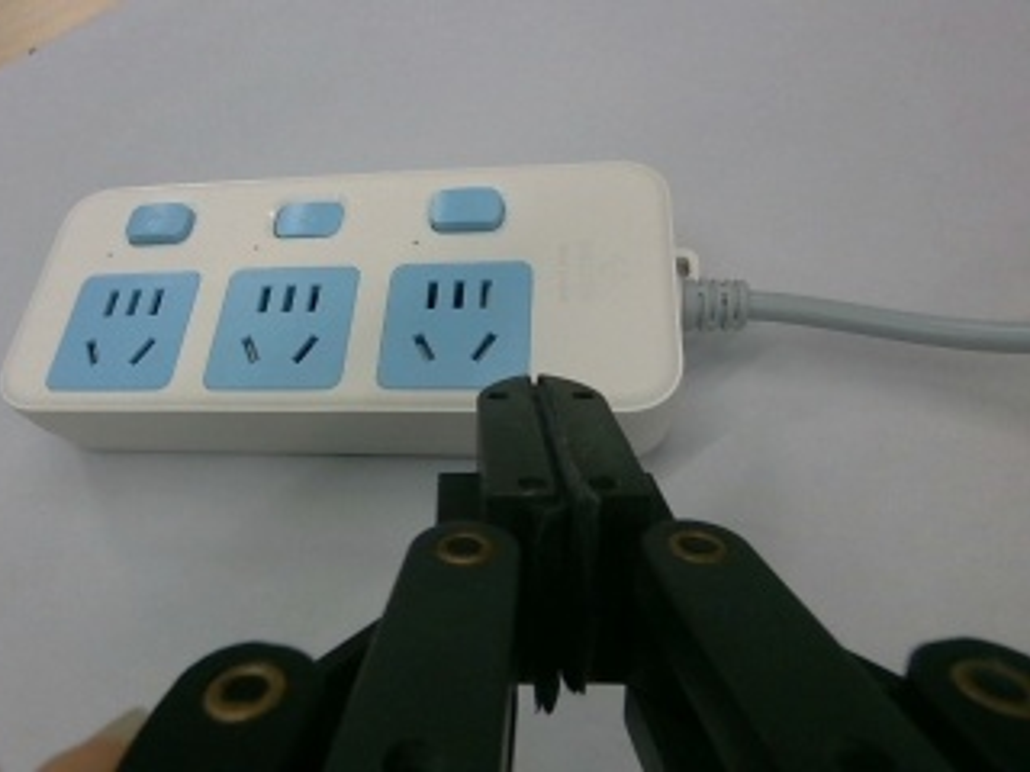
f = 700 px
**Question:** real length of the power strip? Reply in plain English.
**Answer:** Around 6.5 in long.

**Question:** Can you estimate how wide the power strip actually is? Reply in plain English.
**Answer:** Roughly 2.9 in.

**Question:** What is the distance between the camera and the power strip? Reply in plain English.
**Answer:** 6.7 in or so.

